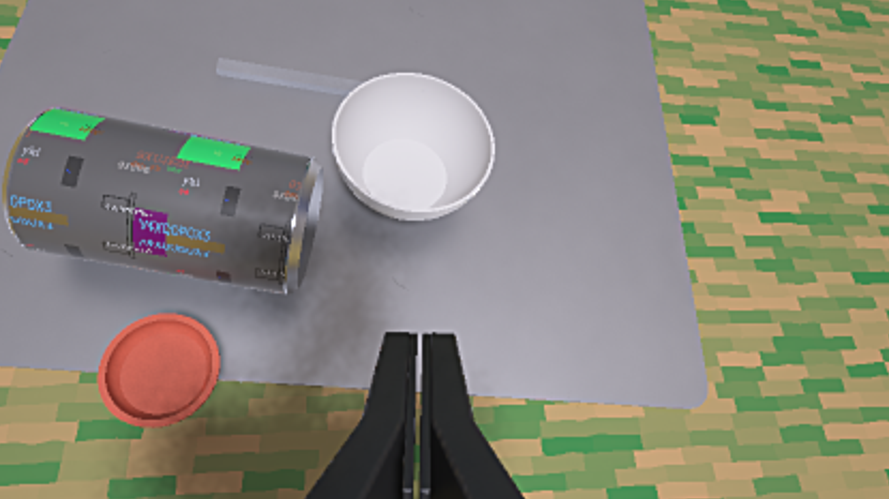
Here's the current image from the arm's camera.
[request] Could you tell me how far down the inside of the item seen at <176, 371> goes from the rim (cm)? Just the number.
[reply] 0.9
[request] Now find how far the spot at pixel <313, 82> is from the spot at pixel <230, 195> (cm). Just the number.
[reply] 12.8
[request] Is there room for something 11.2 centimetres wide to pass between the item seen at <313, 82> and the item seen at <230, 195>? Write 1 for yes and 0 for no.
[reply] 0
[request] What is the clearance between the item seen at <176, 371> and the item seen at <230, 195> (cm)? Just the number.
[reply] 1.8
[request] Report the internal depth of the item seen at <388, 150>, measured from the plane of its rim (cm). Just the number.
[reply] 3.7
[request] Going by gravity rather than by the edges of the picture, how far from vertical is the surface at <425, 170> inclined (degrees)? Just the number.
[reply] 90
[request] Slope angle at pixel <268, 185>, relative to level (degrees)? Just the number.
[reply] 2
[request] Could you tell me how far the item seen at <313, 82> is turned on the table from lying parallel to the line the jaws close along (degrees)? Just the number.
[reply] 3
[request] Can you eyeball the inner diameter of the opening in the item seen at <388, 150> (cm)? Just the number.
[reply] 8.2
